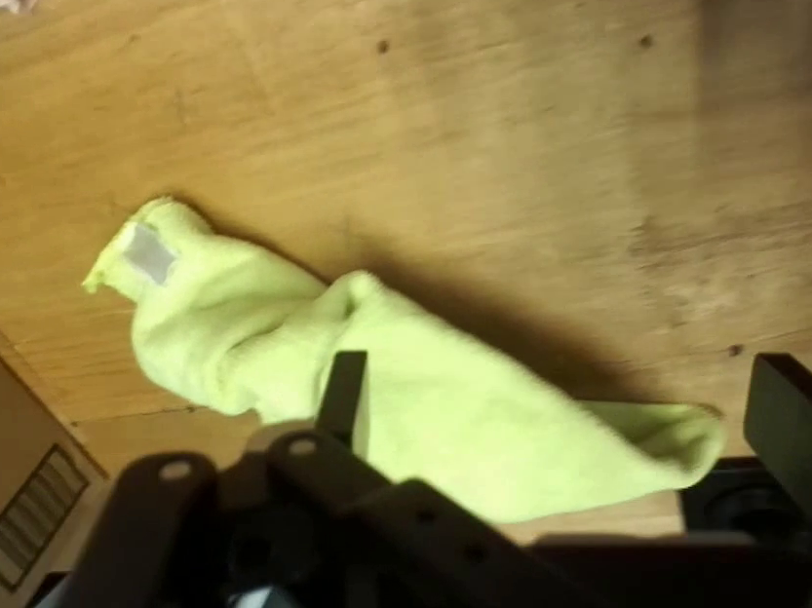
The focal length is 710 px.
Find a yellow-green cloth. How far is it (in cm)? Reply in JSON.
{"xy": [528, 453], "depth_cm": 31.5}
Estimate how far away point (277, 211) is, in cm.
31.3
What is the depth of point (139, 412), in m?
0.423
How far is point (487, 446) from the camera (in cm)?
31.6
